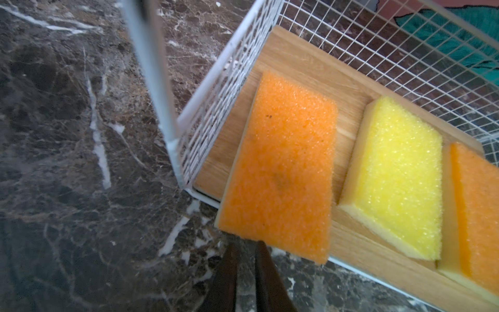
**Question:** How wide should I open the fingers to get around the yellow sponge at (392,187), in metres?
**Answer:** 0.077

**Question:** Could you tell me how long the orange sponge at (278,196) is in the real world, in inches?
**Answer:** 4.6

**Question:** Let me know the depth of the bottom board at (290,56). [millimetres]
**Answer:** 185

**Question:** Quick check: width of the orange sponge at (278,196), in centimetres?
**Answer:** 6.8

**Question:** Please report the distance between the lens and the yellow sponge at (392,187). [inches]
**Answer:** 5.2

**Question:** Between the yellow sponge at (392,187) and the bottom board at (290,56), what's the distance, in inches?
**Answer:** 5.7

